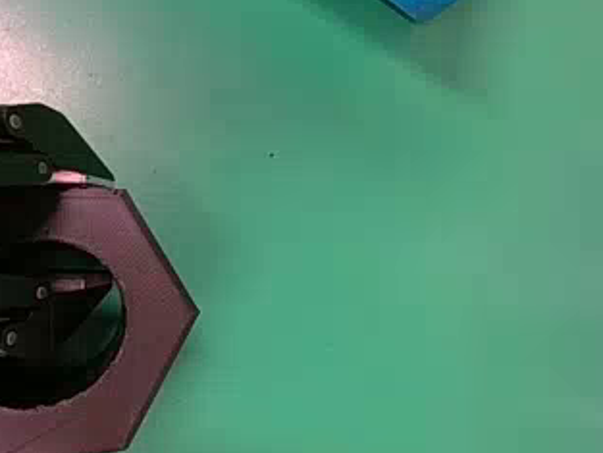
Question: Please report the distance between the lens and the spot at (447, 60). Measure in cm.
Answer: 29.9 cm

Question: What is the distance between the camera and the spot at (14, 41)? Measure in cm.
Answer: 17.5 cm

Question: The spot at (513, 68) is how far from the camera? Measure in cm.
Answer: 33.2 cm

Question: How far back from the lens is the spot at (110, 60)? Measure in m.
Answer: 0.193 m

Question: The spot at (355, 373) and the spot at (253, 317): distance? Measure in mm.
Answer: 71 mm

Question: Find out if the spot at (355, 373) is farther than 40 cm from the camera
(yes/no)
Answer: No

